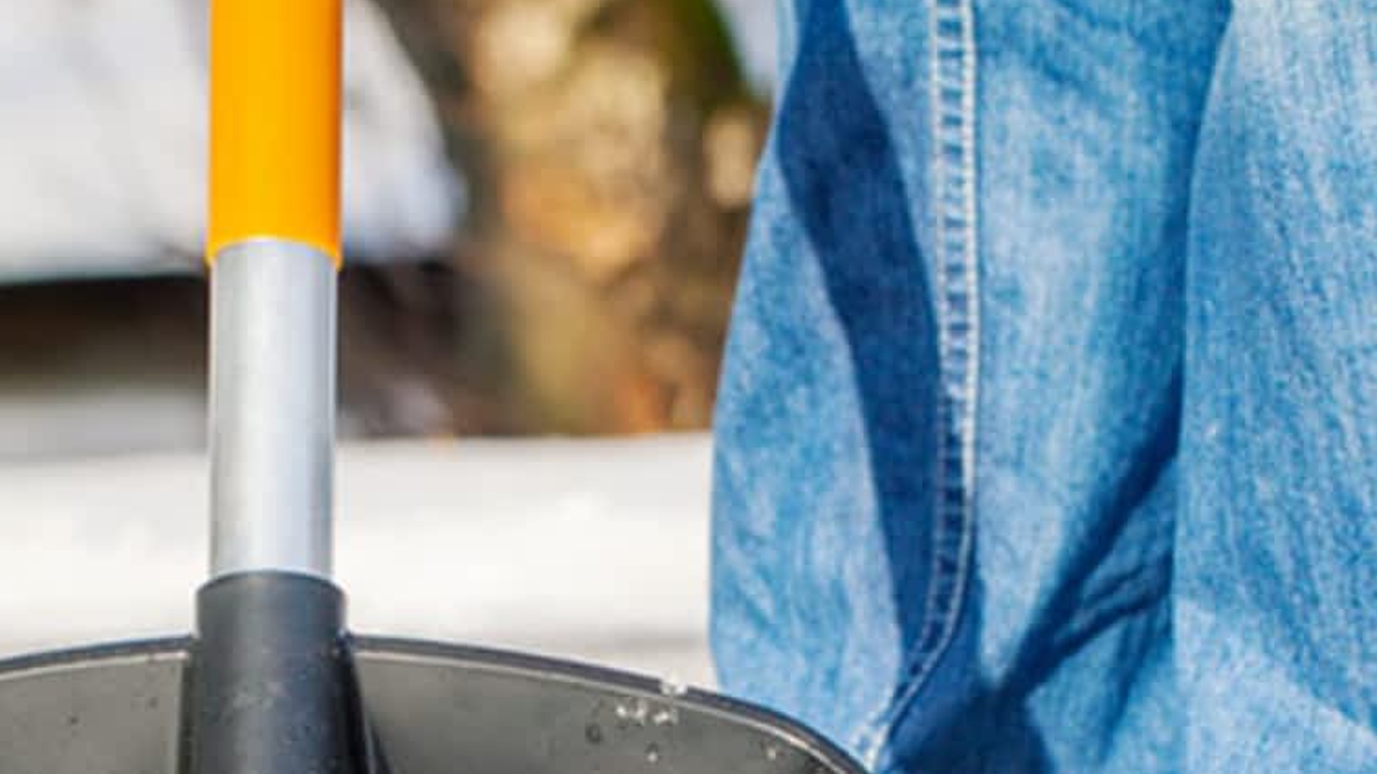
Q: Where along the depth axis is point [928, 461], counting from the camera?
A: 165.6 centimeters
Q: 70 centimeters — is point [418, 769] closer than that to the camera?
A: no
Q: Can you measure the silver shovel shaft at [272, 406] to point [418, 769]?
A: 10.2 centimeters
